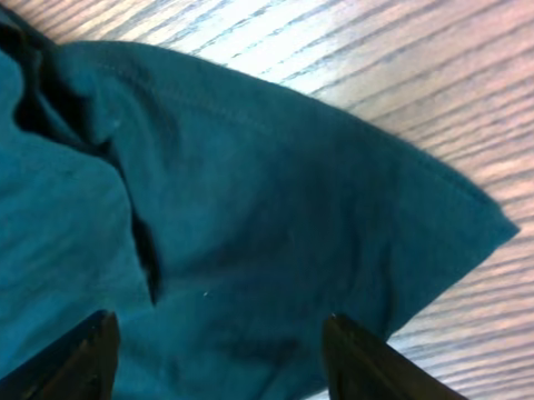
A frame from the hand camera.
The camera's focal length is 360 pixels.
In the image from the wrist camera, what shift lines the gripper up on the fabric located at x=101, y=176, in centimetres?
left 5.8 and up 0.8
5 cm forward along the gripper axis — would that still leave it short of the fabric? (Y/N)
Y
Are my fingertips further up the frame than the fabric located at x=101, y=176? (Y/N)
N
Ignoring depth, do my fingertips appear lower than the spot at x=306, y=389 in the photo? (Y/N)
N
